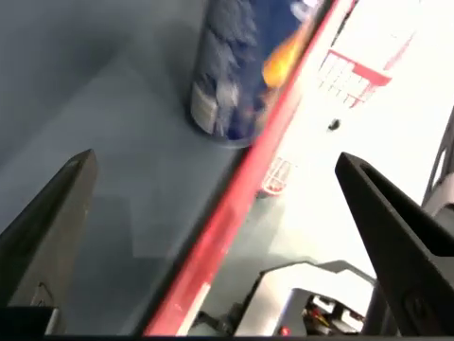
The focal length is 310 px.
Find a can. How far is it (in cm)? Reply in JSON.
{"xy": [251, 41], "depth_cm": 16.4}
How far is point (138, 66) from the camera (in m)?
0.27
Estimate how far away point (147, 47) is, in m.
0.28
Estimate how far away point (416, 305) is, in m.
0.08
